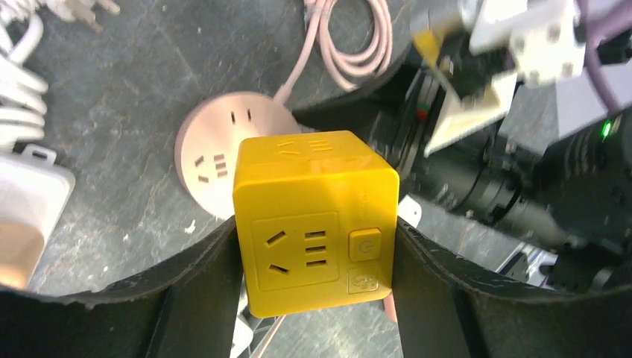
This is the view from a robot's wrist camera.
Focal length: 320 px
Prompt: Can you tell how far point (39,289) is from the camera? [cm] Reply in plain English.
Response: From the viewpoint of this photo, point (39,289) is 21.8 cm away.

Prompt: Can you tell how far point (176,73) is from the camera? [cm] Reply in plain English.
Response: From the viewpoint of this photo, point (176,73) is 23.8 cm away.

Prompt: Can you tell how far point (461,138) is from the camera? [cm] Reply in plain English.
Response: From the viewpoint of this photo, point (461,138) is 18.5 cm away.

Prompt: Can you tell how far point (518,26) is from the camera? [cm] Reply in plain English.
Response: From the viewpoint of this photo, point (518,26) is 10.9 cm away.

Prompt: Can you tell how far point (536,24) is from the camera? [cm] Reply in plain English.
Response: From the viewpoint of this photo, point (536,24) is 10.7 cm away.

